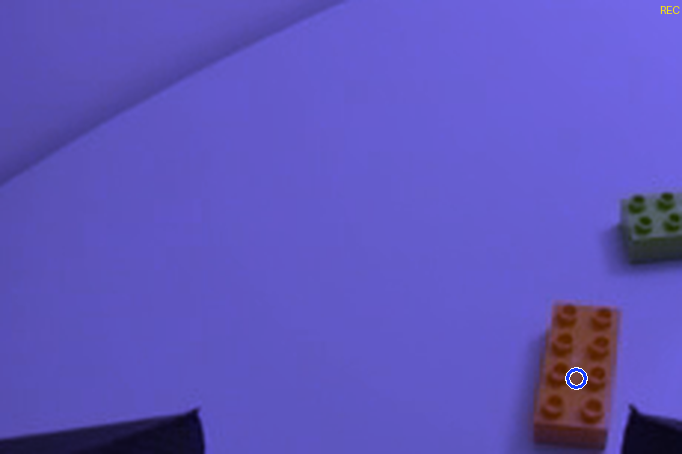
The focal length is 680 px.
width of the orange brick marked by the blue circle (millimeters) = 31
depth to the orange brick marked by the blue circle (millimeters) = 276
